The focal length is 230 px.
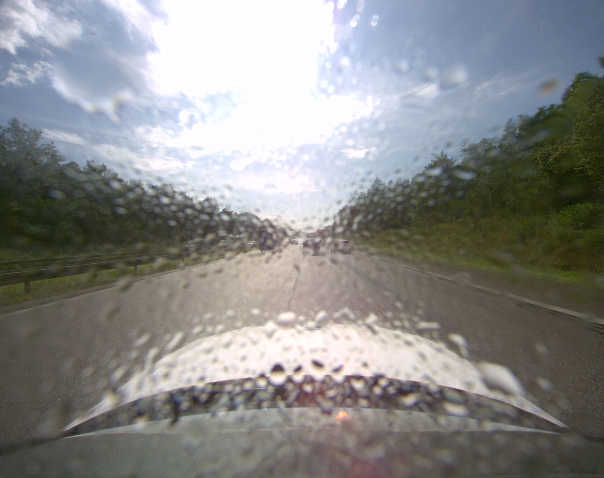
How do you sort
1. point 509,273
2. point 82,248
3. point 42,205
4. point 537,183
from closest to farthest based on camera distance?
point 509,273 < point 537,183 < point 42,205 < point 82,248

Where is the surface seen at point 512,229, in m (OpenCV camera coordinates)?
(12.71, -0.50, 13.96)

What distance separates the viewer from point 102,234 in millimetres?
39072

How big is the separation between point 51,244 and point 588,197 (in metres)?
52.7

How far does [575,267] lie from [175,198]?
78.7 m

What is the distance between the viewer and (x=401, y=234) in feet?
110

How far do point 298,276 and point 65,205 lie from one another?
146ft

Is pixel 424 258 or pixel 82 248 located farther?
pixel 82 248

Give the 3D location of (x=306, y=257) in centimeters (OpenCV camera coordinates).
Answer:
(3, 159, 1876)

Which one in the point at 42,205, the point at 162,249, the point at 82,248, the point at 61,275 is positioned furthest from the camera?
the point at 162,249

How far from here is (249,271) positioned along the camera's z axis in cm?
1067

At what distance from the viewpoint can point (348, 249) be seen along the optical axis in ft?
73.4

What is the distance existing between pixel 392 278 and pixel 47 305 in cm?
1002

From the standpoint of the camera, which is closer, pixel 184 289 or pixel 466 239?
pixel 184 289

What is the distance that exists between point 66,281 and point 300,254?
15535 mm

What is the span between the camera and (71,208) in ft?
110

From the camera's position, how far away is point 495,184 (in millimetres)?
21049

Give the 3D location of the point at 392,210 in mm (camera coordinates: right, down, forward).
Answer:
(15745, -4862, 40963)

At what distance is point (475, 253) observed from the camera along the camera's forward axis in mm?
15571

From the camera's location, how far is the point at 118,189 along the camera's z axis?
45.7 meters

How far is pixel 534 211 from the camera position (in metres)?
17.6

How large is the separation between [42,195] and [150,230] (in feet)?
54.6

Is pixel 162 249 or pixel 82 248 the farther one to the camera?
pixel 162 249
